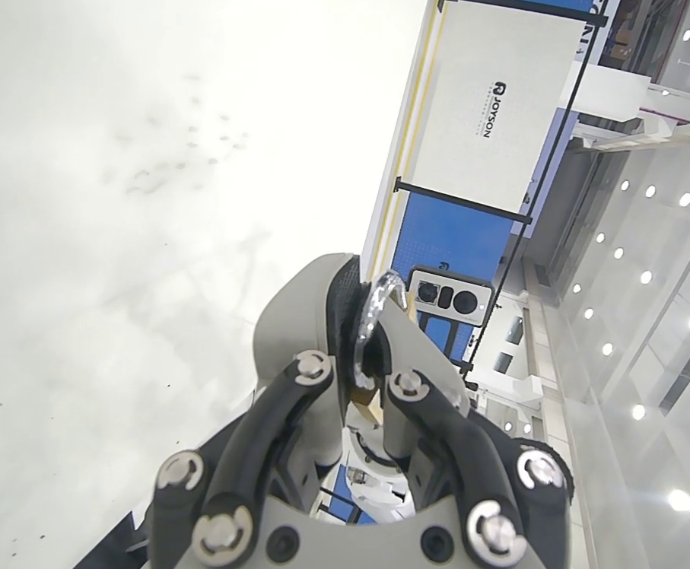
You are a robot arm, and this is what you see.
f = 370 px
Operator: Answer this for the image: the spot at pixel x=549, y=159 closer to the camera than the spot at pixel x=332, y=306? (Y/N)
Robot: N.
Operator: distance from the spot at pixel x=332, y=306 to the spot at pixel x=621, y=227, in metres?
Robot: It comes to 7.40 meters.
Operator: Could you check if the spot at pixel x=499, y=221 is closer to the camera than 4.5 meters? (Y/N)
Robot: Y.
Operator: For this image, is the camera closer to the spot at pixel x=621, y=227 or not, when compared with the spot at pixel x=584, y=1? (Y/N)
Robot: N.
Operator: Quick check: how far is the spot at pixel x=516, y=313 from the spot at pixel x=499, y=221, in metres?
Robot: The distance is about 4.16 meters.
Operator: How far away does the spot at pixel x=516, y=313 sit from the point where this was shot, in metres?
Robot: Estimated at 6.57 meters.
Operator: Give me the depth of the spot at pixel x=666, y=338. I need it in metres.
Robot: Depth: 4.37 meters.
